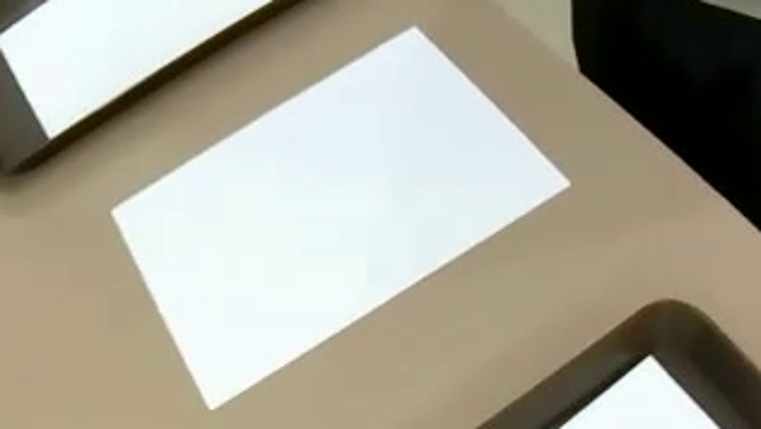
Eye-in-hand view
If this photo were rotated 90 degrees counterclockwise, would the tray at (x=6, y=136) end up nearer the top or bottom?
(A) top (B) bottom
B
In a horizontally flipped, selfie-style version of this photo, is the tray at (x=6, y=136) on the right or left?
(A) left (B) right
B
